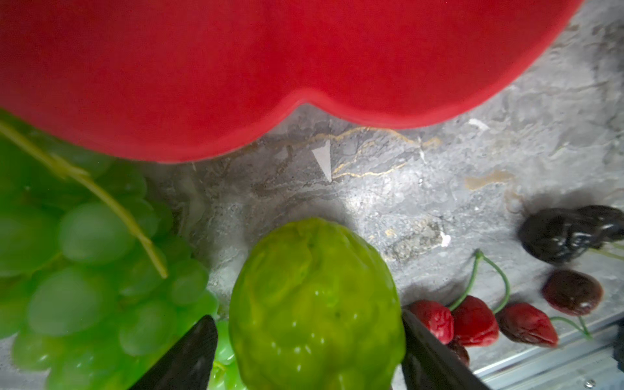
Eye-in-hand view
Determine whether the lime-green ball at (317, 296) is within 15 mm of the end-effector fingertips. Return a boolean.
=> false
